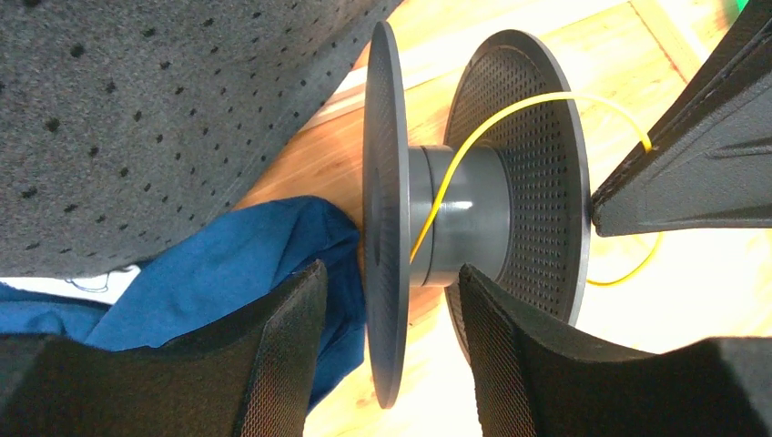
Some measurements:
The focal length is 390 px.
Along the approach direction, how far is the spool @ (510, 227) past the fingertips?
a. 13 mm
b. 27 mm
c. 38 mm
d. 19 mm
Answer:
c
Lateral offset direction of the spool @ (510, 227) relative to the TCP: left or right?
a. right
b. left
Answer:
a
